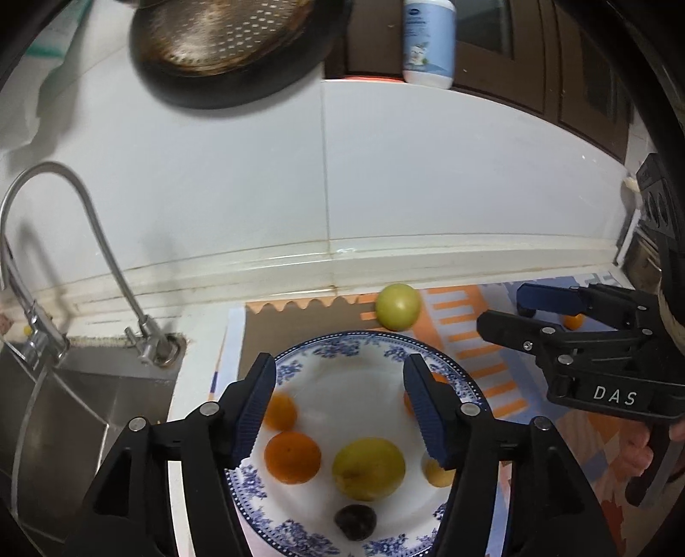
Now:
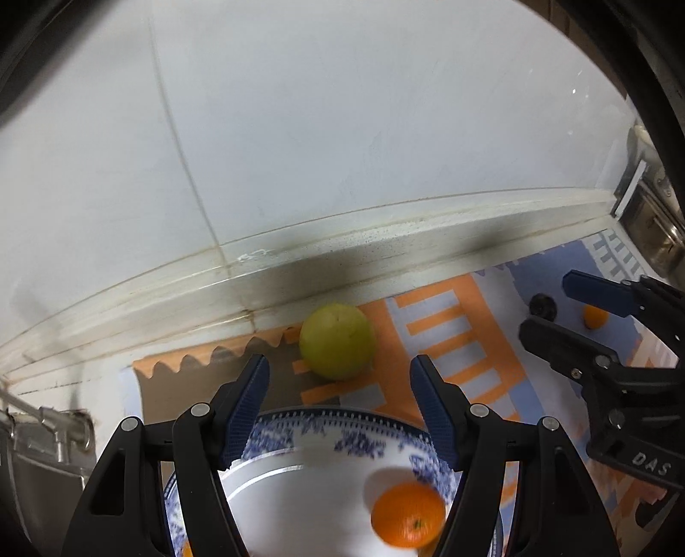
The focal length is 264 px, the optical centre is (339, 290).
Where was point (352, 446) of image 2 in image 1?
[395, 354]
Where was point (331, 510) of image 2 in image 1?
[377, 395]
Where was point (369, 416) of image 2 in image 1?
[407, 339]
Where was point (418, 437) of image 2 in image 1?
[436, 354]
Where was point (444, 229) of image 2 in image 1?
[459, 254]
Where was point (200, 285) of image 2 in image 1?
[311, 260]
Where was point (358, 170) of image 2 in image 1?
[411, 210]
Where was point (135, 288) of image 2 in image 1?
[264, 254]
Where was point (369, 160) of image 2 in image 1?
[417, 205]
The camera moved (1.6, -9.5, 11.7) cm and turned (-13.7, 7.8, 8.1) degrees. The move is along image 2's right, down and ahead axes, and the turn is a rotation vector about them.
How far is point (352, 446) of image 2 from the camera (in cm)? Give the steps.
In image 1: (395, 354)
Lens distortion: too large to triangulate
Depth by eye ~ 13.5 cm
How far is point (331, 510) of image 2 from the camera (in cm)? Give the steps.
In image 1: (377, 395)
Lens distortion: too large to triangulate
Depth by eye ~ 11.5 cm
